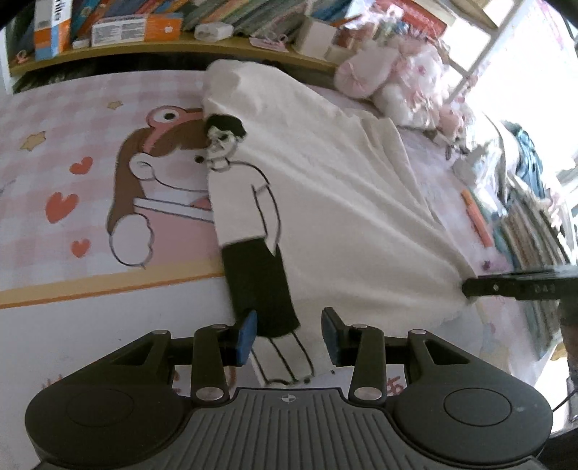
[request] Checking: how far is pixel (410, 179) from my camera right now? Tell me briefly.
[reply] Seen from the camera, pixel (410, 179) lies at a depth of 29.7 centimetres.
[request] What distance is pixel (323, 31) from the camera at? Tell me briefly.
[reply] Measured from the camera, pixel (323, 31) is 35.1 centimetres away.
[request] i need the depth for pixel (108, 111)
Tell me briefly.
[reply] The depth of pixel (108, 111) is 23.2 centimetres.
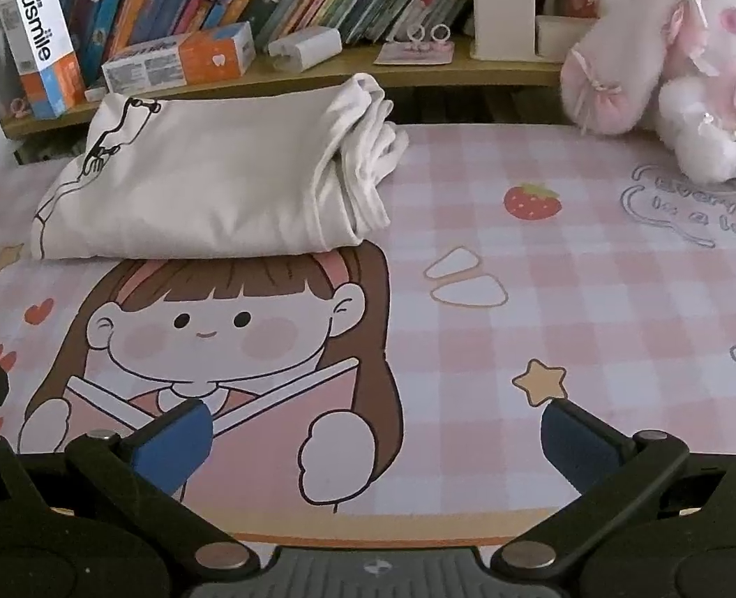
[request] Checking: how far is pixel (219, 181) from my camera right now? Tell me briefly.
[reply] Seen from the camera, pixel (219, 181) lies at a depth of 30.7 centimetres.
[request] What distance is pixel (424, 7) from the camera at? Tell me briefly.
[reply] Measured from the camera, pixel (424, 7) is 41.8 centimetres away.
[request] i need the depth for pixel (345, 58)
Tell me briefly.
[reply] The depth of pixel (345, 58) is 43.4 centimetres.
